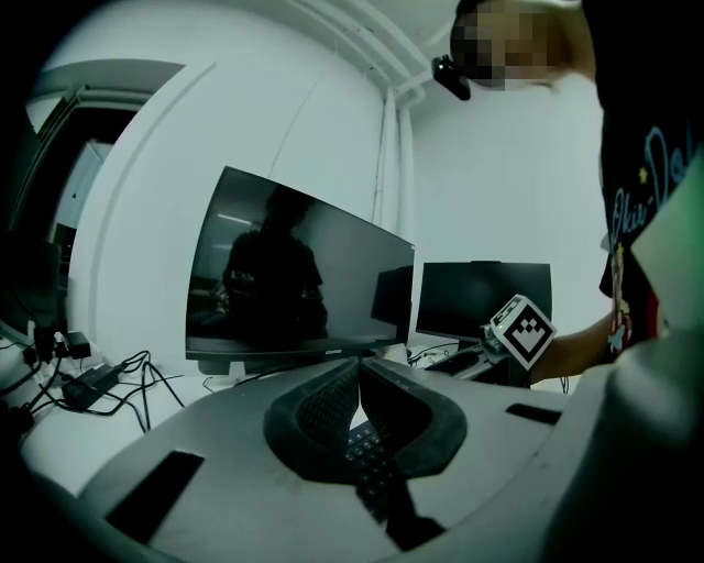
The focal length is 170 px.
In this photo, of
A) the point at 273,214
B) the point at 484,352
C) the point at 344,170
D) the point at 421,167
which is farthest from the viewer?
the point at 421,167

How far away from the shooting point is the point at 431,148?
3.209 ft

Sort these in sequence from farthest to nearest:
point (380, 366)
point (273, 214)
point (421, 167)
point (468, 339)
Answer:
1. point (421, 167)
2. point (468, 339)
3. point (273, 214)
4. point (380, 366)

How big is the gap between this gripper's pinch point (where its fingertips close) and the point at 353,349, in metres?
0.339

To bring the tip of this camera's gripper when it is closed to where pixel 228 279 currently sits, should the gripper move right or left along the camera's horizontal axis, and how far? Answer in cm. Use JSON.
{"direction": "left", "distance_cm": 23.1}

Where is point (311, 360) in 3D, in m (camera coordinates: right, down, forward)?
(-0.126, 0.235, 0.452)

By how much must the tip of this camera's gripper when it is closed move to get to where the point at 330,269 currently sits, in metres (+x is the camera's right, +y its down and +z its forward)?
(-0.065, -0.078, 0.273)

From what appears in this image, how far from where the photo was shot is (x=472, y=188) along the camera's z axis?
77.3 cm

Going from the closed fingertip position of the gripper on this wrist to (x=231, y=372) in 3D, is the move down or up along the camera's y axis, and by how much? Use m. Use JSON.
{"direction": "down", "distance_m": 0.167}

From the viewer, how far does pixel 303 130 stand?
0.559 m

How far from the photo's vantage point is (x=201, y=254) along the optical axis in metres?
0.223

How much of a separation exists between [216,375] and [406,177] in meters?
1.281

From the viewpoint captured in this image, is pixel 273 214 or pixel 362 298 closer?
pixel 273 214

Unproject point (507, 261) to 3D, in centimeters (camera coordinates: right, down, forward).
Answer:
(73.2, -9.3, 62.9)

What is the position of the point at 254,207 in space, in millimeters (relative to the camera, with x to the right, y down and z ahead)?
(-193, -141, 277)

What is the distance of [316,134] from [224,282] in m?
0.757

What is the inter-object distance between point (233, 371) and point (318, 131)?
963 millimetres

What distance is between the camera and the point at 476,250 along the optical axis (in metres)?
0.736

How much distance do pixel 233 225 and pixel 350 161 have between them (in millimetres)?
721

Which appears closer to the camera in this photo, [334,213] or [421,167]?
[334,213]

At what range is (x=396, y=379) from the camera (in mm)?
73

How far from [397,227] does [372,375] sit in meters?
0.958

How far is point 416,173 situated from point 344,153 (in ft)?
1.988

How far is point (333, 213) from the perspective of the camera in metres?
0.386

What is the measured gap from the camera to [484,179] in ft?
2.378

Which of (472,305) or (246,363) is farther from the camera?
(472,305)

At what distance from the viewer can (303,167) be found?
1.886 ft
